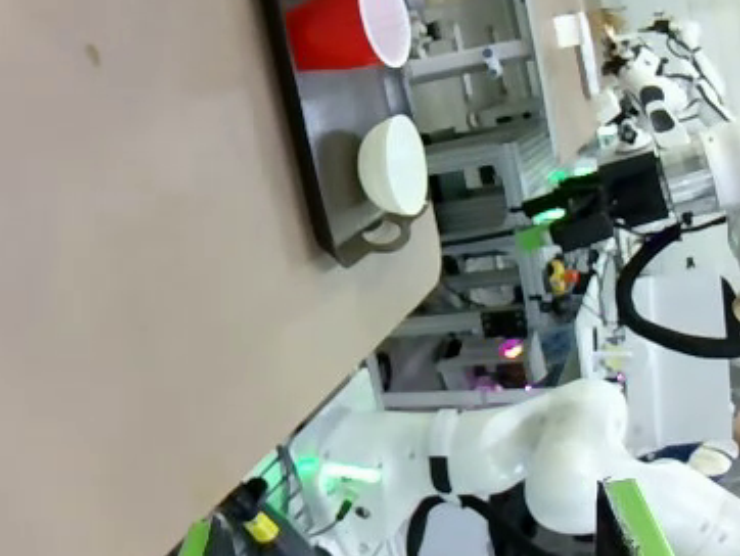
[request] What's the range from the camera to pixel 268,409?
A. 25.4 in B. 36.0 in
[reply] A.
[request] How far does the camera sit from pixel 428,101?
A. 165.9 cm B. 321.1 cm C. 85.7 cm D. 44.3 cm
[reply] B.
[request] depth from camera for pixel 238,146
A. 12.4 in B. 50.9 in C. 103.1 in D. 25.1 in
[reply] D.
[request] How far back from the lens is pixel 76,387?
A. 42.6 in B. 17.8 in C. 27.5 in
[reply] B.
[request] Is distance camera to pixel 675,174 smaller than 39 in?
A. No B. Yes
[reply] B.
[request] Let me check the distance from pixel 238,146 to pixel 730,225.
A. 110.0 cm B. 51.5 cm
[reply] B.
